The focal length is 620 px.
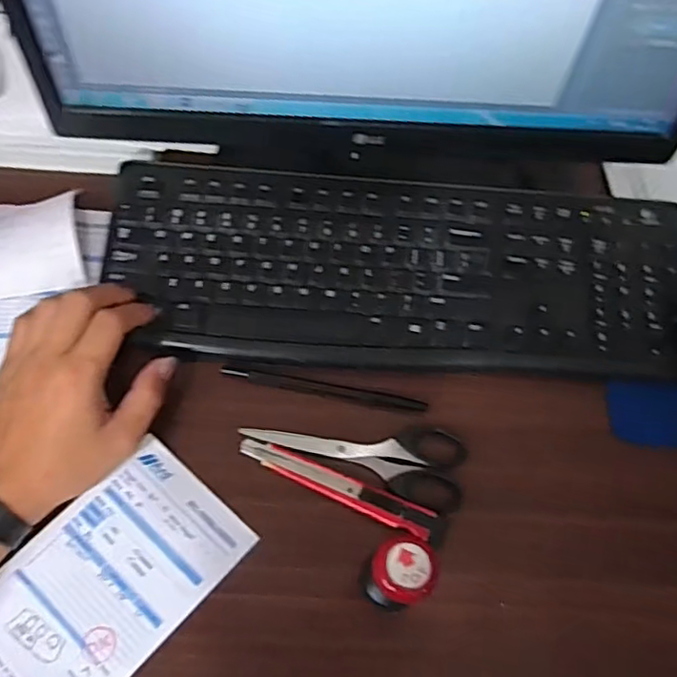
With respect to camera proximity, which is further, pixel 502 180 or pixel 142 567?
pixel 502 180

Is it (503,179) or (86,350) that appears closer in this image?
(86,350)

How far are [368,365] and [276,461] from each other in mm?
95

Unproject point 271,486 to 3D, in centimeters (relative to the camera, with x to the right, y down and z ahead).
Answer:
(-4.5, 9.9, 40.3)

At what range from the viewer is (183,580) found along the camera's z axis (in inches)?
14.81

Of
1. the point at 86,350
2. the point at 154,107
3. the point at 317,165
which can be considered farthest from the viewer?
the point at 317,165

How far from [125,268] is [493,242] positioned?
27.3 centimetres

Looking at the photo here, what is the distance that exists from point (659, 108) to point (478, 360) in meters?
0.200

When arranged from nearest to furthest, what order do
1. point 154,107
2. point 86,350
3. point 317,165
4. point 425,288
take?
point 86,350, point 154,107, point 425,288, point 317,165

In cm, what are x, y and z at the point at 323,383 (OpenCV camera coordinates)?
(-1.1, 3.3, 43.8)

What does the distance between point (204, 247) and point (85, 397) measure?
0.151 metres

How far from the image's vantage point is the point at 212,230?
0.467 metres

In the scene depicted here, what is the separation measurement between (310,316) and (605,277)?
0.729 feet

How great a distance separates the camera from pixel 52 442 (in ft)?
1.163

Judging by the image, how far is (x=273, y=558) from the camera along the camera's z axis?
1.275 ft

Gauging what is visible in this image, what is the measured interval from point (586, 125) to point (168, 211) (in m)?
0.303

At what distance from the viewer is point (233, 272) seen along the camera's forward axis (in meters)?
0.456

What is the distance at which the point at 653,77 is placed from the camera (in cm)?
40.7

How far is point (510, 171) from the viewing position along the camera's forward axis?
57.5 centimetres

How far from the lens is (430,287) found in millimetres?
461

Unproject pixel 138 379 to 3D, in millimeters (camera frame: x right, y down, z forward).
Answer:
(-131, 27, 398)

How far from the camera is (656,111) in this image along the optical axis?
42.7 centimetres

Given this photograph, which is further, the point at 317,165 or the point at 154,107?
the point at 317,165
